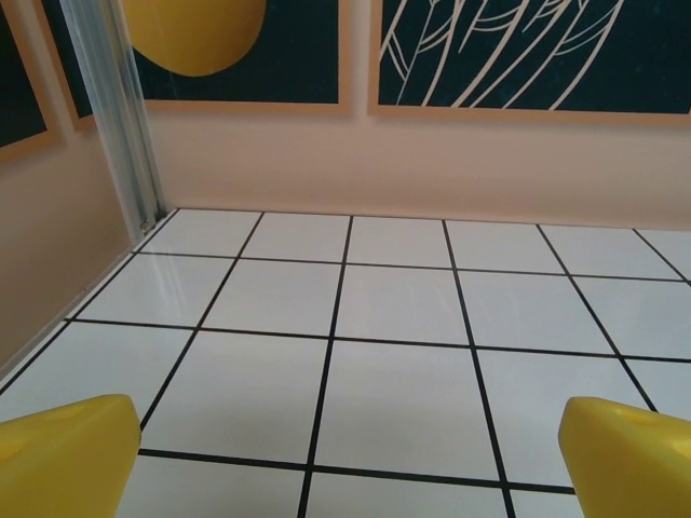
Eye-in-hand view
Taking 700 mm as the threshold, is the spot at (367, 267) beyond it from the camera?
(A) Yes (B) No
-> (B) No
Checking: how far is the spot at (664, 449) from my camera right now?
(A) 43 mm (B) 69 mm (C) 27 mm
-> (B) 69 mm
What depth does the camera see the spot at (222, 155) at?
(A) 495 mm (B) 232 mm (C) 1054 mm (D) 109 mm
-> (A) 495 mm
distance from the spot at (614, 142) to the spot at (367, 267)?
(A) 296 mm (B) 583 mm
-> (A) 296 mm
